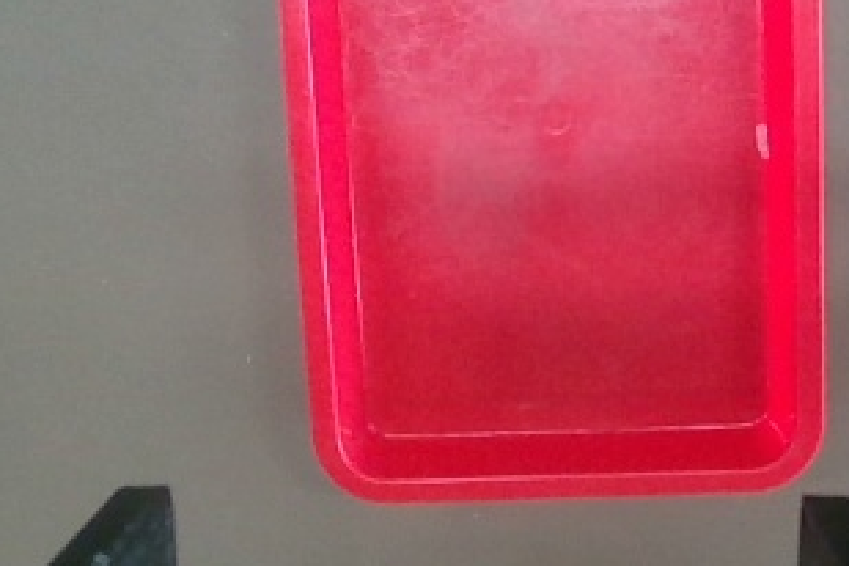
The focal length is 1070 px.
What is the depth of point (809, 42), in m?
0.530
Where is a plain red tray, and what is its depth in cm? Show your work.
Position in the image: (306, 182)
Edges: (295, 181), (822, 159)
Size in pixels = √((822 − 295)² + (181 − 159)²) = 527 px
Actual size ≈ 26.5 cm
Depth = focal length × actual size / size in pixels = 1070 × 26.5 / 527 = 53.8 cm
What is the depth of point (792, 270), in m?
0.546
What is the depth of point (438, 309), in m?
0.568
